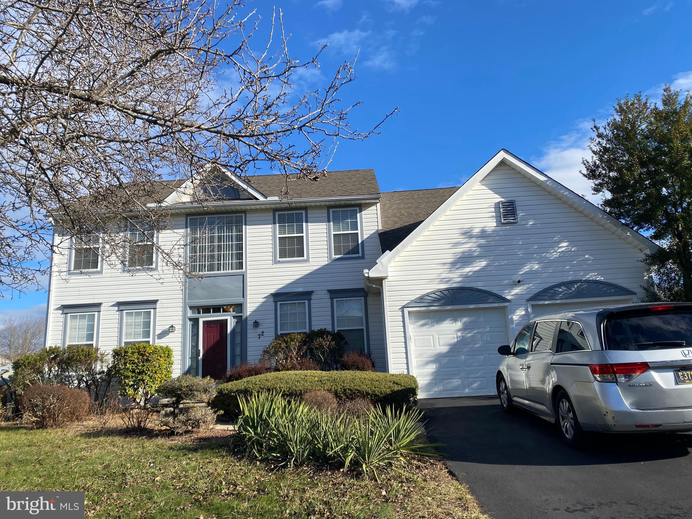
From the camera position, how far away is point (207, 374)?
48.4ft

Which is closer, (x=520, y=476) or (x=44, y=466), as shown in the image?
(x=520, y=476)

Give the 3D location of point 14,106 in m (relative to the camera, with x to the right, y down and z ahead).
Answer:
(-3.87, -1.78, 5.59)

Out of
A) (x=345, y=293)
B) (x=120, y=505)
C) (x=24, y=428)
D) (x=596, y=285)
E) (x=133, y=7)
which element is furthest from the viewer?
(x=345, y=293)

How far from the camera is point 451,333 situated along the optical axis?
39.3ft

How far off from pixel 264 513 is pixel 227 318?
36.9 ft

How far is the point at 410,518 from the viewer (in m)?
4.18

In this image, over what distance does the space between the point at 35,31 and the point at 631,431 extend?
7.96 m

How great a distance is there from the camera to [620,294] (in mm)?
11688

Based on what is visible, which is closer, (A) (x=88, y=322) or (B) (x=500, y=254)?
(B) (x=500, y=254)

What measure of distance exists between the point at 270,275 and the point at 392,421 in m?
9.89

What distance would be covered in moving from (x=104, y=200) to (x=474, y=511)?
600 centimetres

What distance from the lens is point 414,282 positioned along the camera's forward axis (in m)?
12.2

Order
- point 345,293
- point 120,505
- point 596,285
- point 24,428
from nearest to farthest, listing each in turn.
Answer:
point 120,505
point 24,428
point 596,285
point 345,293

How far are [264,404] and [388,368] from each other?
18.5 feet

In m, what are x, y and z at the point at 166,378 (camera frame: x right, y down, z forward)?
(-4.99, 3.31, 13.32)

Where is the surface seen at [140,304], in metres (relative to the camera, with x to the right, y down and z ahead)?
(-6.61, 1.46, 15.36)

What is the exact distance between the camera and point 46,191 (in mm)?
6359

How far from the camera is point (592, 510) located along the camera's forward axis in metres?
4.28

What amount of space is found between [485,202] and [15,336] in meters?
55.1

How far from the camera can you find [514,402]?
8.08m

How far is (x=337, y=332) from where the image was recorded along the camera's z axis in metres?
14.0

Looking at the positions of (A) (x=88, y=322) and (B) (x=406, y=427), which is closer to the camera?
(B) (x=406, y=427)
